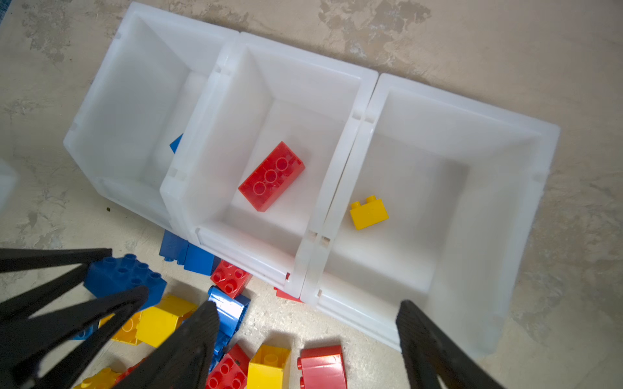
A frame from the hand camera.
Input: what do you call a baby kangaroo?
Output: A baby kangaroo is called a joey.
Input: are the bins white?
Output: Yes, they're white
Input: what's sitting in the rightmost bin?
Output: It's a small yellow toy building brick.
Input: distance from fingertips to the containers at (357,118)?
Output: 0.127 m away.
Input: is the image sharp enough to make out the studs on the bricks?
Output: Yes, the studs are visible on several of the bricks.
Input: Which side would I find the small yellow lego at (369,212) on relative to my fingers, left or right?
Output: Right.
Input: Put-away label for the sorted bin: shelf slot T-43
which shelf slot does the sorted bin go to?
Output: The sorted bin goes to shelf slot T-43.
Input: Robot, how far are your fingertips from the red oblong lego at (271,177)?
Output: Looks like 0.148 m.
